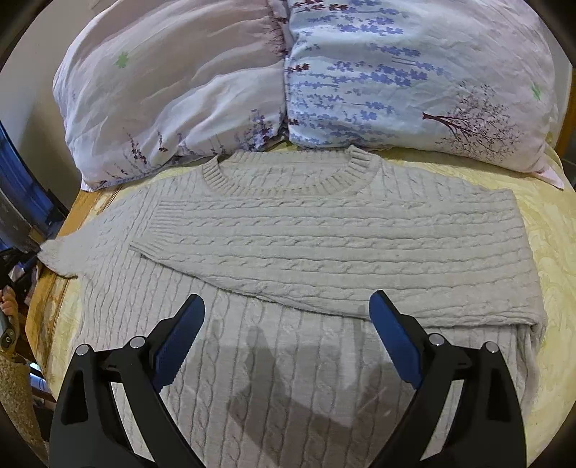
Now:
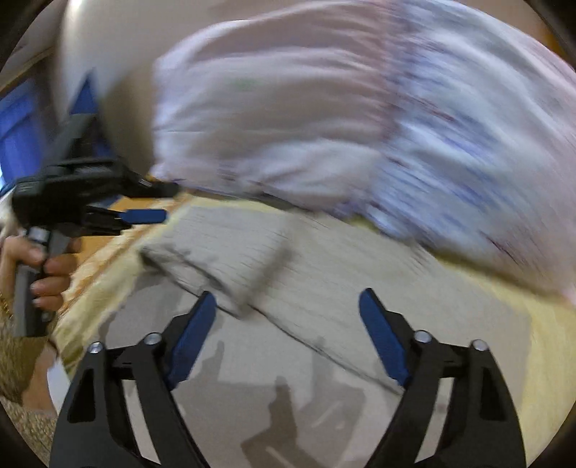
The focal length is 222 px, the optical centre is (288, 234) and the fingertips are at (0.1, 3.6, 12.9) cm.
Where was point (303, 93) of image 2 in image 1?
[182, 40]
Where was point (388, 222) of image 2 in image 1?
[311, 134]
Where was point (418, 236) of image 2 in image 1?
[349, 138]
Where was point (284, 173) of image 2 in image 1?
[184, 126]
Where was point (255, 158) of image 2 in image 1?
[155, 125]
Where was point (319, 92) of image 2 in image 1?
[199, 32]
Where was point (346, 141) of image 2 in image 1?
[241, 69]
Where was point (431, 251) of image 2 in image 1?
[369, 149]
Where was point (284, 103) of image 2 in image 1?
[166, 58]
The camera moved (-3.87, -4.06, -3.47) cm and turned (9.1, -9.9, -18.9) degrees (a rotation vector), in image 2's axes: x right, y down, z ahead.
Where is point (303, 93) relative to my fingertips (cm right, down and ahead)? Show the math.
Same point in image 1: (182, 40)
Lens distortion: too large to triangulate
Depth by eye ≈ 24.8 cm
Right of the camera ≈ 2.0 cm
Down from the camera ≈ -18.4 cm
Offset = (right, down, depth) − fingertips = (2.0, -18.4, 24.8) − (0.1, 3.6, 12.9) = (1.9, -22.0, 11.9) cm
Between the fingers? no
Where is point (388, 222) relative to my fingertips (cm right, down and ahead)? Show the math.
Same point in image 1: (311, 134)
Lens distortion: too large to triangulate
Depth by eye ≈ 27.8 cm
Right of the camera ≈ 13.6 cm
Down from the camera ≈ -1.6 cm
Offset = (right, down, depth) − fingertips = (13.6, -1.6, 27.8) − (0.1, 3.6, 12.9) = (13.5, -5.2, 14.9) cm
Between the fingers? no
